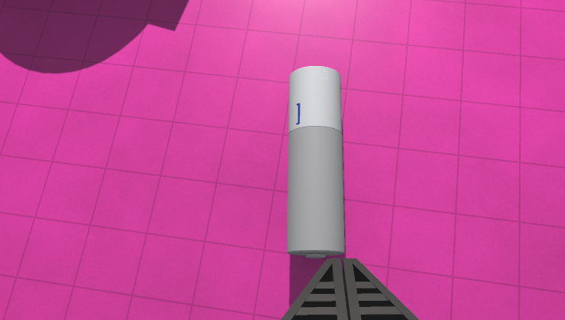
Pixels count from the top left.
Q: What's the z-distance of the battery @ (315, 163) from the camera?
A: The scene depth at the battery @ (315, 163) is 16.1 cm.
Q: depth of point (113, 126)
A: The scene depth at point (113, 126) is 19.6 cm.
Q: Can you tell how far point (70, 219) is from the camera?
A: The range from the camera to point (70, 219) is 18.6 cm.
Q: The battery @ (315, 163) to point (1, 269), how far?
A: Going straight from the battery @ (315, 163) to point (1, 269) covers 13.1 cm.
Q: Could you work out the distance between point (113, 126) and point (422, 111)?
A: Taking depth into account, point (113, 126) and point (422, 111) are 13.1 cm apart.
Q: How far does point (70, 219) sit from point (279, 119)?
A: Point (279, 119) and point (70, 219) sit about 9.4 cm from each other.
